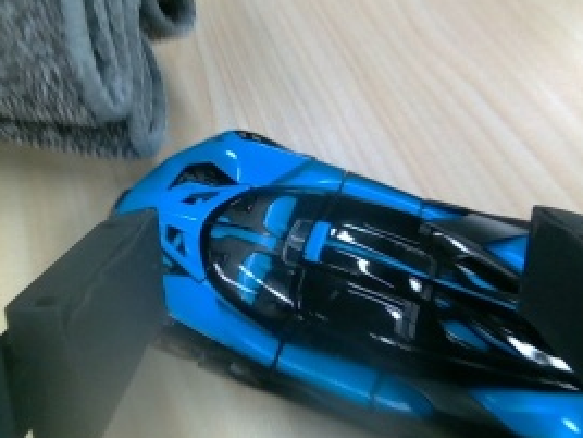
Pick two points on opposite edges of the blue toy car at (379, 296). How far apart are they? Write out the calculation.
Real size ≈ 6.1 cm
Edge pixels: (344, 405), (412, 196)
Apparent size = √((412 - 344)² + (405 - 196)²) = 220 px
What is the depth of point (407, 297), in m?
0.11
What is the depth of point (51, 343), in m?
0.06
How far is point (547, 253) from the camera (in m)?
0.09
